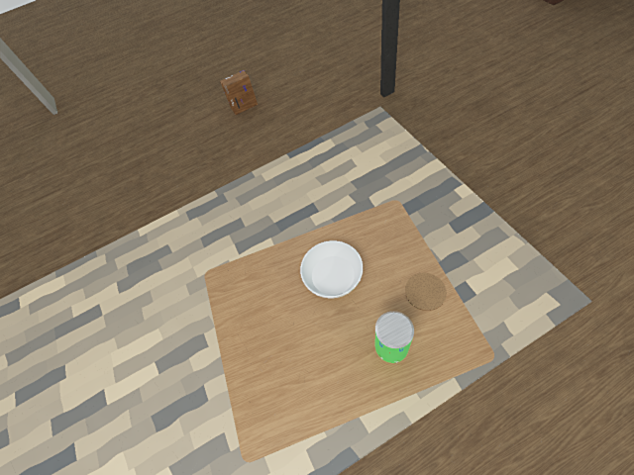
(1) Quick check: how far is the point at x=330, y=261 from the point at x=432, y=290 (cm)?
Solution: 23.3 centimeters
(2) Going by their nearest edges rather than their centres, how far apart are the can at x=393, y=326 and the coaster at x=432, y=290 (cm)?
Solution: 6.6 centimeters
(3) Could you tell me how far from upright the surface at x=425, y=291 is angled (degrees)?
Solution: 90 degrees
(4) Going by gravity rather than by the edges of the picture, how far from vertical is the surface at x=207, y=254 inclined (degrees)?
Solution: 90 degrees
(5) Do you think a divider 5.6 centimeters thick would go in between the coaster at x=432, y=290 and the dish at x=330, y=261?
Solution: Yes
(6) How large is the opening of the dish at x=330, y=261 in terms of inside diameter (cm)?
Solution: 13.2 centimeters
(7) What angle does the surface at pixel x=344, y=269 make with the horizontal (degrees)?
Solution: 0 degrees
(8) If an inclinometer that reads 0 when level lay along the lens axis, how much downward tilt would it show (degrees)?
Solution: 58 degrees
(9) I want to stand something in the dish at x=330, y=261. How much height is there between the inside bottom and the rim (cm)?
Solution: 3.7 centimeters
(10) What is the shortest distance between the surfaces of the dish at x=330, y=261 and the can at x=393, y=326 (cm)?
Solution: 9.9 centimeters
